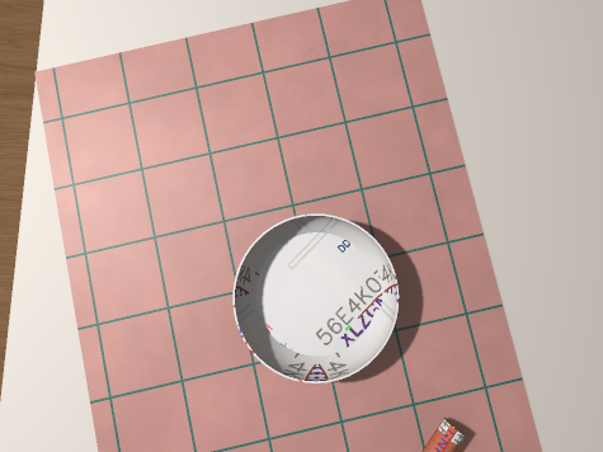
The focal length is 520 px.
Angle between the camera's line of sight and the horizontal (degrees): 86°
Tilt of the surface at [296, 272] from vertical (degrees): 90°
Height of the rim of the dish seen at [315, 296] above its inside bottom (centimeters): 2.7 centimeters
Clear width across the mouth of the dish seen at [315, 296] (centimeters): 11.7 centimeters
